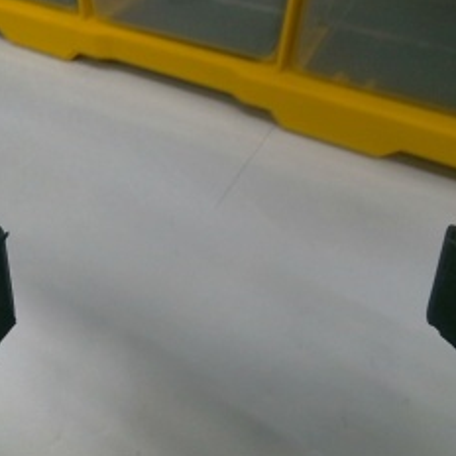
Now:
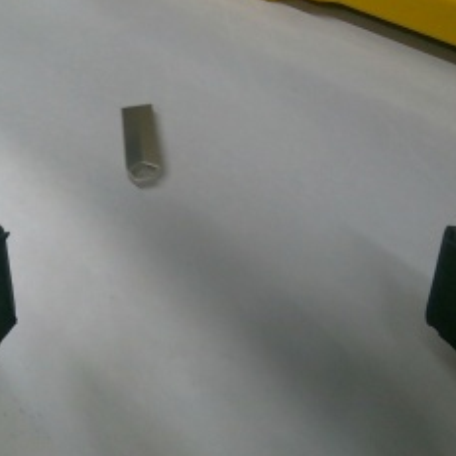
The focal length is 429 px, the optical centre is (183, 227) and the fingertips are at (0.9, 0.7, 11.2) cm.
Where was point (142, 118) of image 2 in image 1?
out of view
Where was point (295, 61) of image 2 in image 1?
[83, 103]
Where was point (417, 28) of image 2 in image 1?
[170, 73]
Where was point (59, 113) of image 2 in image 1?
out of view
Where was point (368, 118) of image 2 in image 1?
[134, 137]
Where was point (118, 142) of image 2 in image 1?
out of view
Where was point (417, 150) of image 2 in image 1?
[166, 155]
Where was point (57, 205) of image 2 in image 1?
out of view
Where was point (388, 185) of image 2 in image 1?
[144, 180]
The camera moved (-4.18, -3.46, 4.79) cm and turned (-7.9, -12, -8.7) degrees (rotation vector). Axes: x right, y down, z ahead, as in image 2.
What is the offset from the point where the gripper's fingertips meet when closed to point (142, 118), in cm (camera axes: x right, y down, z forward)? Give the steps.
In image 1: out of view, so can't triangulate
Depth by eye ≈ 16.2 cm
Right of the camera = (x − centre x) × depth / focal length = (142 − 183) × 16.2 / 429 = -1.5 cm
Down from the camera = (y − centre y) × depth / focal length = (118 − 227) × 16.2 / 429 = -4.1 cm
Offset = (right, down, depth) − fingertips = (-1.5, -4.1, 16.2) − (0.9, 0.7, 11.2) = (-2.4, -4.8, 5.0) cm
Between the fingers? no
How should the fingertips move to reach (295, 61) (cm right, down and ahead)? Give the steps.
In image 1: (83, 103)
Lens distortion: small
With the camera's turn undone = (83, 103) rotated by (7.9, 12, 8.7) degrees = (197, 32)
Shift in x = 197 − 295 = -98 px
Pixels from centre = 197 − 183 = 14 px
Depth = (focal length × move right − pixels from centre × move ahead) / shift = (429 × (-4.18) − 14 × 4.79) / (-98) = (-1793.22 − 67.06) / (-98) = -1860.28 / (-98) = 19.0 cm
Right of the camera = (x − centre x) × depth / focal length = (295 − 183) × 19.0 / 429 = 5.0 cm
Down from the camera = (y − centre y) × depth / focal length = (61 − 227) × 19.0 / 429 = -7.4 cm
Offset = (right, down, depth) − fingertips = (5.0, -7.4, 19.0) − (0.9, 0.7, 11.2) = (4.1, -8.1, 7.8) cm
Between the fingers? no
